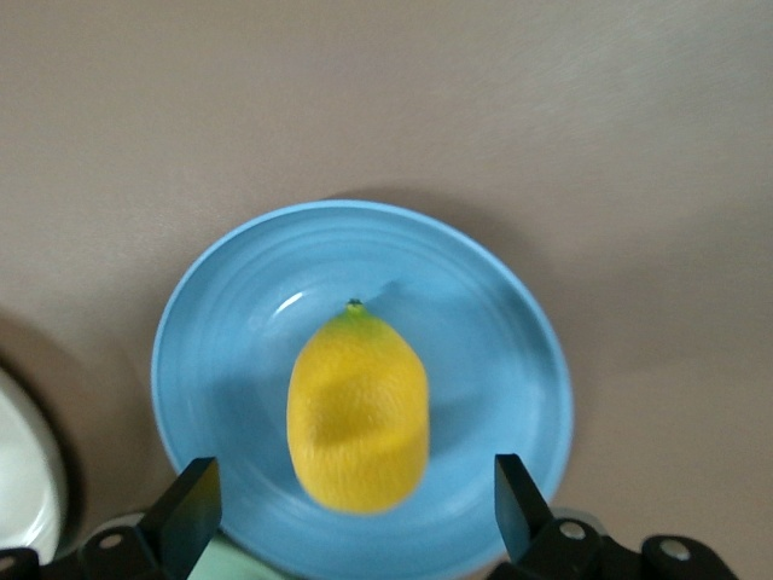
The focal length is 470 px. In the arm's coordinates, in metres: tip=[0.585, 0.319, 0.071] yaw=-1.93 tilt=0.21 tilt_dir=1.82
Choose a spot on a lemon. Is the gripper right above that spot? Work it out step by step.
Lemon: pixel (359, 412)
Spot straight below the gripper: (365, 444)
Error right in the image ≈ -0.003 m
Error up in the image ≈ 0.011 m
Image right, in the arm's axes = (cos(yaw), sin(yaw)) = (cos(-1.93), sin(-1.93)) = (-0.352, -0.936)
Image up, in the arm's axes = (-sin(yaw), cos(yaw)) = (0.936, -0.352)
Move = error right × image right + error up × image up = -0.003 × (-0.352, -0.936) + 0.011 × (0.936, -0.352) = (0.011, -0.001) m
Goal = tip + move = (0.585, 0.319) + (0.011, -0.001) = (0.596, 0.318) m
Distance to move = √(0.011² + (-0.001)²) = 0.011 m
Lined up (within 0.02 m)? 0.011 < 0.02, so yes
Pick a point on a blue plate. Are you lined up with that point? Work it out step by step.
Blue plate: pixel (483, 314)
Spot straight below the gripper: (365, 444)
Error right in the image ≈ 0.043 m
Error up in the image ≈ 0.035 m
Image right, in the arm's axes = (cos(yaw), sin(yaw)) = (cos(-1.93), sin(-1.93)) = (-0.352, -0.936)
Image up, in the arm's axes = (-sin(yaw), cos(yaw)) = (0.936, -0.352)
Move = error right × image right + error up × image up = 0.043 × (-0.352, -0.936) + 0.035 × (0.936, -0.352) = (0.018, -0.053) m
Goal = tip + move = (0.585, 0.319) + (0.018, -0.053) = (0.603, 0.266) m
Distance to move = √(0.018² + (-0.053)²) = 0.056 m
Lined up (within 0.02 m)? 0.056 ≥ 0.02, so no
